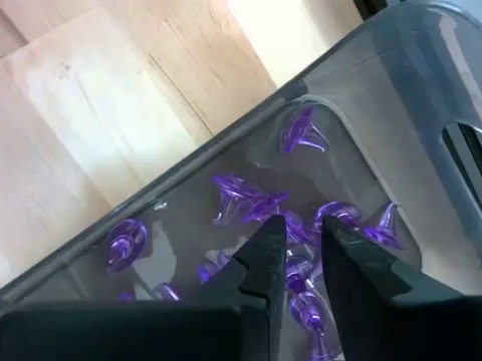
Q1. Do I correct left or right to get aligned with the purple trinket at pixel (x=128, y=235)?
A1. Left.

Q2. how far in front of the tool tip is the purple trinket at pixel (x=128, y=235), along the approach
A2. The purple trinket at pixel (x=128, y=235): 2.4 cm.

